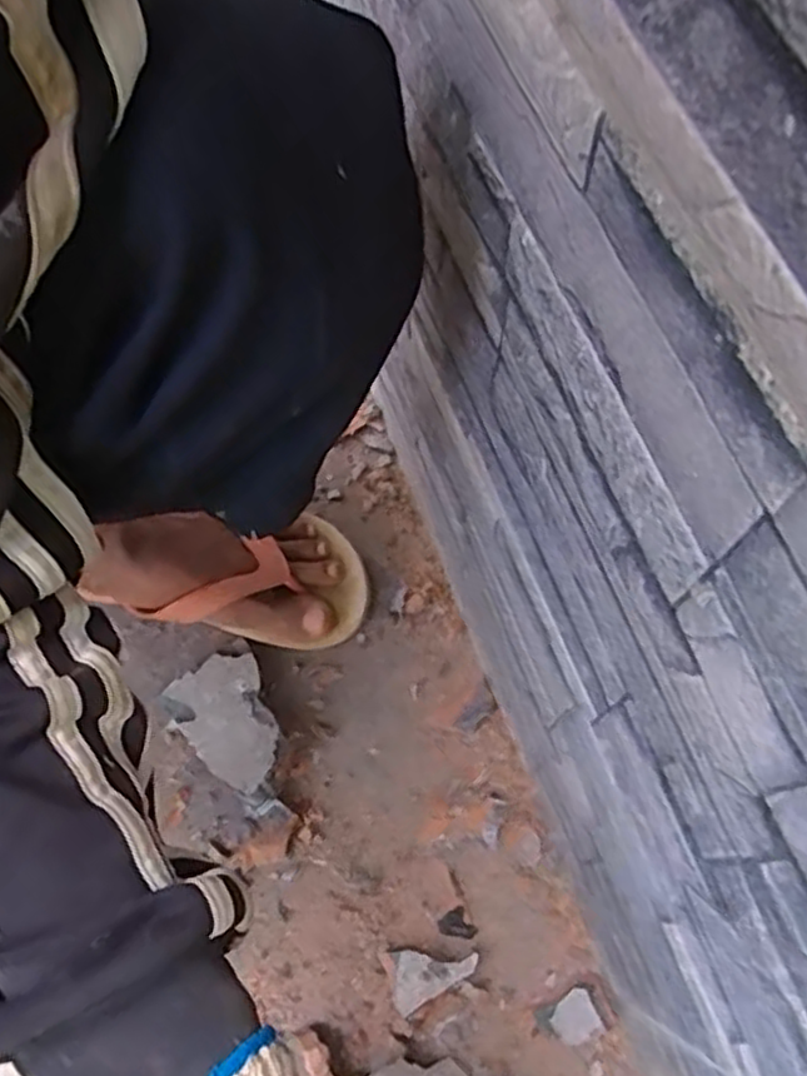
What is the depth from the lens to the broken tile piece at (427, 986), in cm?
47.0
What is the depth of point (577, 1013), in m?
0.451
